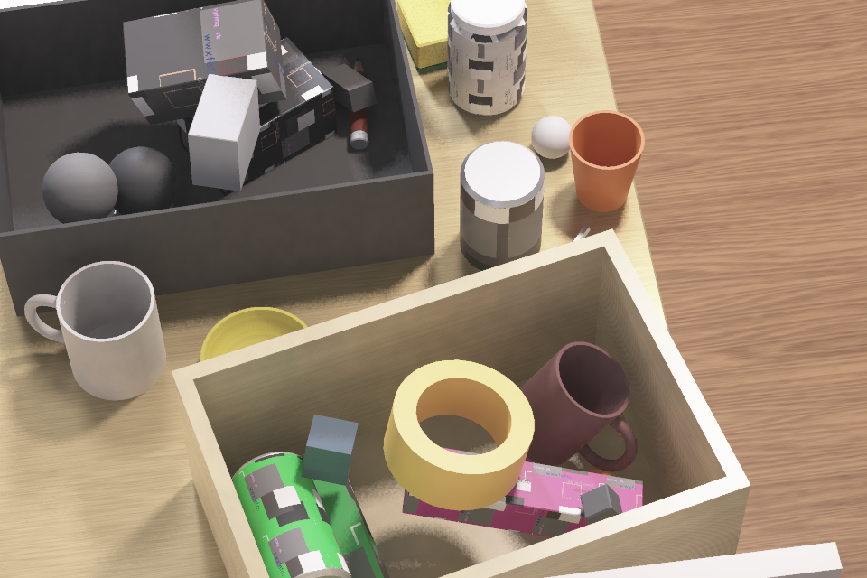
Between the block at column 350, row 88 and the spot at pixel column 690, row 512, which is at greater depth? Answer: The block at column 350, row 88.
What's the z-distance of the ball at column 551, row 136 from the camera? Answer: 2.06 metres.
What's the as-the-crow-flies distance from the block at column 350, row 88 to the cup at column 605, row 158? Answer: 0.25 metres.
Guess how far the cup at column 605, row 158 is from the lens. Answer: 2.07 metres.
